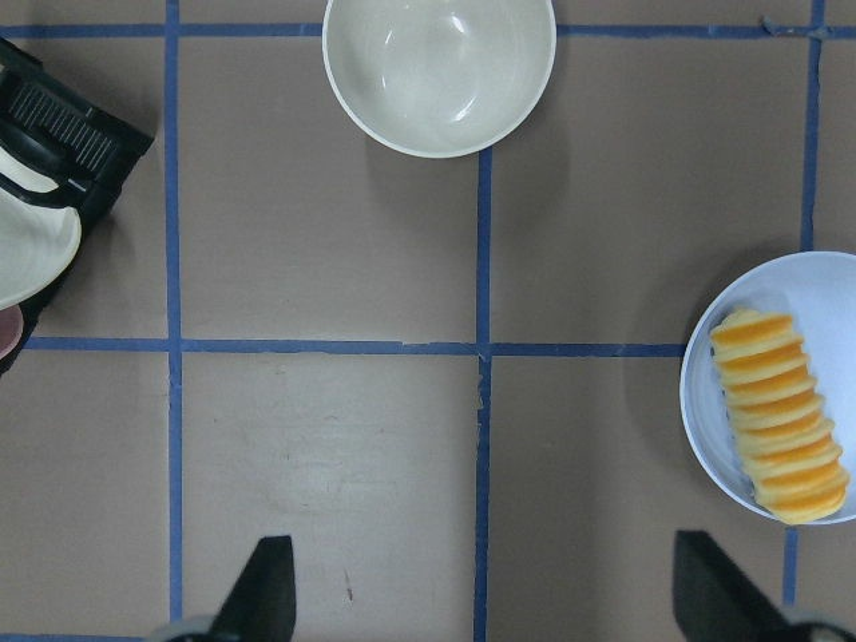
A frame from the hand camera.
From the wrist camera, does the bread at (779, 432) show up left or right of the gripper?
Answer:
Right.
How far forward of the tool tip is the bread at (779, 432), along the tool axis?
Answer:
27.0 centimetres.
